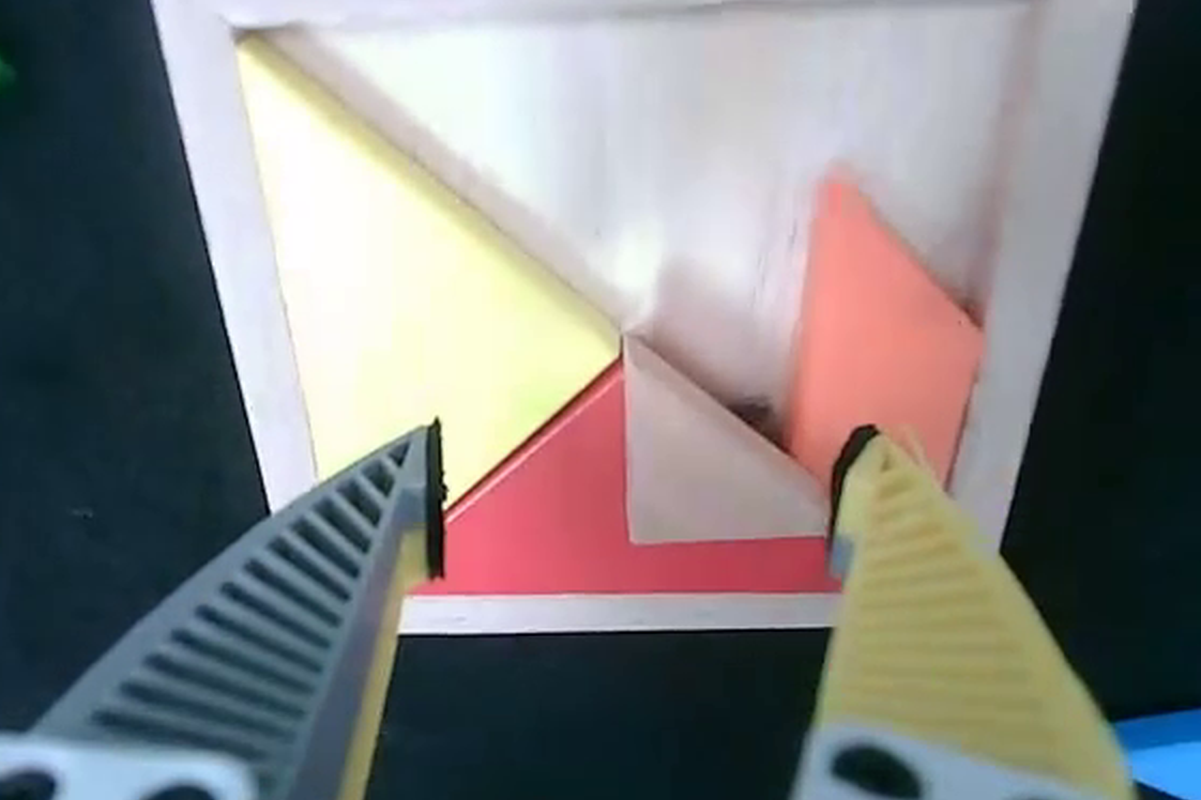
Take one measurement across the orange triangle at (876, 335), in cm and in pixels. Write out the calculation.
True size ≈ 2.9 cm
Edges: (800, 326), (981, 349)
Size in the image = √((981 - 800)² + (349 - 326)²) = 182 px
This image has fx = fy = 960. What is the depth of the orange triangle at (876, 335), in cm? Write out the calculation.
Depth = focal length × true size / size in the image = 960 × 2.9 / 182 = 15.3 cm
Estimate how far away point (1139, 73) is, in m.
0.141
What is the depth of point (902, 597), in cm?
9.7
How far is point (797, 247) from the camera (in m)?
0.154
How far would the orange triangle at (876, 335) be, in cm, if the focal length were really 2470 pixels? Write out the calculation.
Depth = focal length × true size / size in the image = 2470 × 2.9 / 182 = 39.4 cm
